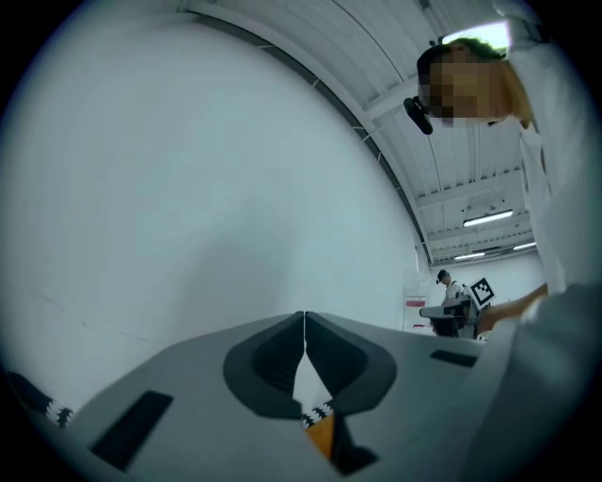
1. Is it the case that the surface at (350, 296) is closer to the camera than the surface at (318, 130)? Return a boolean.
True
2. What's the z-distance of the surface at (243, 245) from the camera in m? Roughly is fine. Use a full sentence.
The surface at (243, 245) has a depth from the camera of 0.36 meters.
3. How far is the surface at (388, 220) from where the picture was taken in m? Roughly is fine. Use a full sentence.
The surface at (388, 220) lies at roughly 1.28 meters from the camera.
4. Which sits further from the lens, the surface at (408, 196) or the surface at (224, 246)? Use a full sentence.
Seen from the camera, of the surface at (224, 246) and the surface at (408, 196) the further one is the surface at (408, 196).
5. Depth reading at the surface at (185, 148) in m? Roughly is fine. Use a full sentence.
Along the camera's viewing axis, the surface at (185, 148) is 0.29 meters out.
